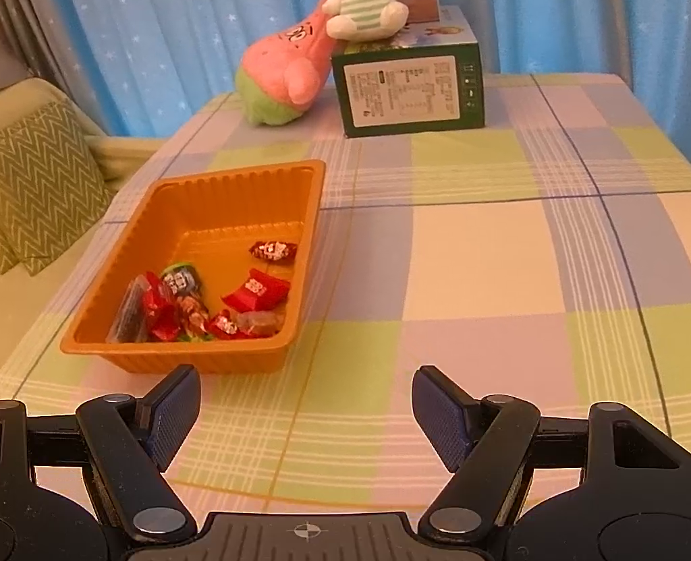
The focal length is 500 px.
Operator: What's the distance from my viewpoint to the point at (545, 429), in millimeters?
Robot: The camera sees the point at (545, 429) at a depth of 89 mm.
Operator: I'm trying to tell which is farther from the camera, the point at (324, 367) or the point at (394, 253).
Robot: Between the point at (394, 253) and the point at (324, 367), the one that lies farther from the camera is the point at (394, 253).
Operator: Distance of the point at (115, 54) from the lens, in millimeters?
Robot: The image puts the point at (115, 54) at a depth of 1288 mm.
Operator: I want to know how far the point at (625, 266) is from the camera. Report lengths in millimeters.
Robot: Looking through the camera, the point at (625, 266) is about 438 mm away.
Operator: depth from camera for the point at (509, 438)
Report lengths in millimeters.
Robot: The camera's distance to the point at (509, 438) comes out to 82 mm.
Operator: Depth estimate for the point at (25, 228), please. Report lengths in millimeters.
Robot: Measured from the camera, the point at (25, 228) is 1143 mm away.
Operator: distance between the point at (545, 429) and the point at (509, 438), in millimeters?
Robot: Between the point at (545, 429) and the point at (509, 438), the distance is 13 mm.
